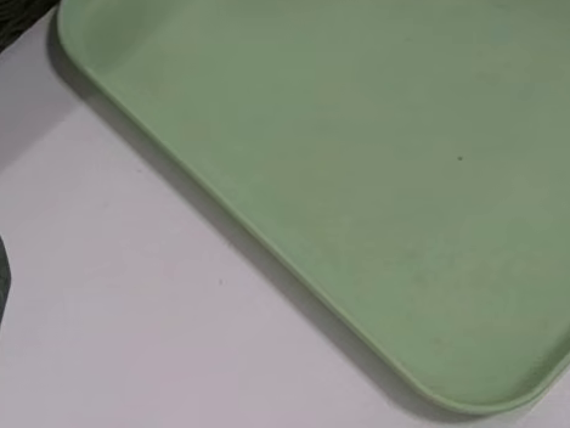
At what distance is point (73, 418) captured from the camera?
0.970 feet

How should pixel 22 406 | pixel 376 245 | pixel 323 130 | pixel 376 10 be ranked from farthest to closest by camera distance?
pixel 376 10, pixel 323 130, pixel 376 245, pixel 22 406

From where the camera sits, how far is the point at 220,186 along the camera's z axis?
33.2cm

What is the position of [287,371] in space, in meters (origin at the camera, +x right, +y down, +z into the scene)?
(0.001, 0.062, 0.304)

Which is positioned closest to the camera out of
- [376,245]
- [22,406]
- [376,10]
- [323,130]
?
[22,406]

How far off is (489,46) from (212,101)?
0.124m

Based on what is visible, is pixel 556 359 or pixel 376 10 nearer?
pixel 556 359

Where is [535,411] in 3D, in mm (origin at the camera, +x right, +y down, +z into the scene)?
(95, 75, 297)

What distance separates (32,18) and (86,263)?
120mm

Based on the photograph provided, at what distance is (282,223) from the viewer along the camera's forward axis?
12.81 inches

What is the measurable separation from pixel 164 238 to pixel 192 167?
0.032 meters

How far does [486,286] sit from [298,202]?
0.083m

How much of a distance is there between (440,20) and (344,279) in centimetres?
13.0

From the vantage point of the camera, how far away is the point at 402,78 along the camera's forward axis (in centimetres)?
35.3

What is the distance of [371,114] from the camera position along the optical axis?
1.134 ft

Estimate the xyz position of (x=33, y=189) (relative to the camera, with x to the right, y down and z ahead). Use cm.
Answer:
(-10.9, -1.1, 33.6)

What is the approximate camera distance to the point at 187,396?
29.9 cm

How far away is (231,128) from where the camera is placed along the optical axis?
13.52 inches

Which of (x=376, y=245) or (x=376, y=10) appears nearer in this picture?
(x=376, y=245)

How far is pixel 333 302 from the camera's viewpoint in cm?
30.5

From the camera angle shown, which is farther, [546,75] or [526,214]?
[546,75]

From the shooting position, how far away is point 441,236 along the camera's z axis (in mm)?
323

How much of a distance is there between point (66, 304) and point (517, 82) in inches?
8.44
